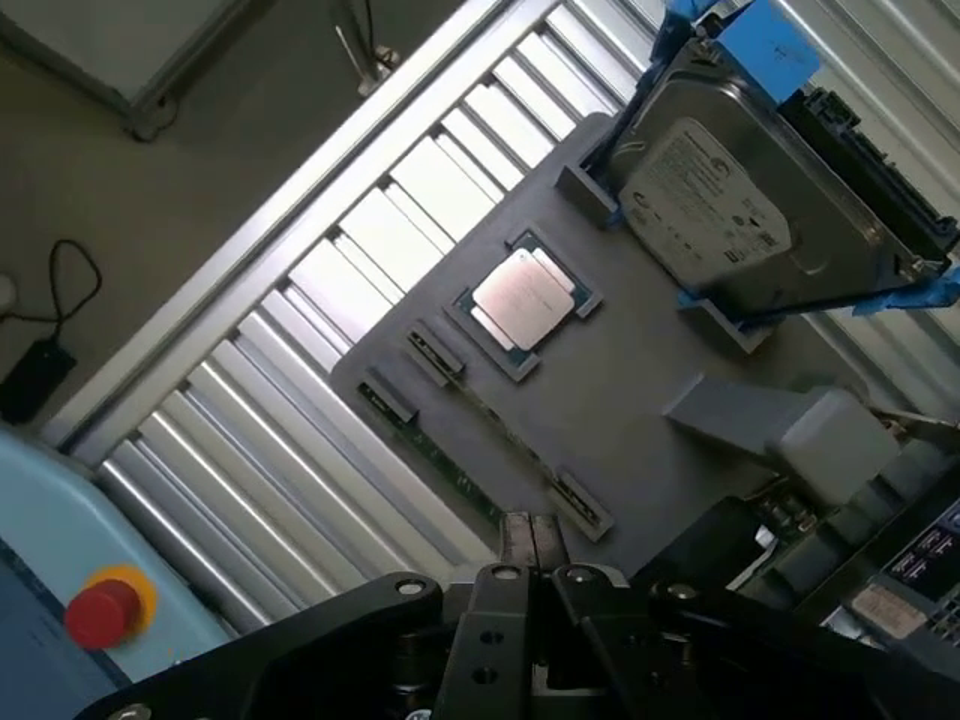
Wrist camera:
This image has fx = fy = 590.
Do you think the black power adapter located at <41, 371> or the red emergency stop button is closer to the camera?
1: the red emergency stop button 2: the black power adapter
1
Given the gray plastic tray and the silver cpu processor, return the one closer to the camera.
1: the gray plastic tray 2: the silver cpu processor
2
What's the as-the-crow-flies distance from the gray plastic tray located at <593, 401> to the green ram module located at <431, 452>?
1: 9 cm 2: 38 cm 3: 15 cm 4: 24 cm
1
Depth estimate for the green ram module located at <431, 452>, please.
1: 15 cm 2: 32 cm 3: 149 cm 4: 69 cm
2
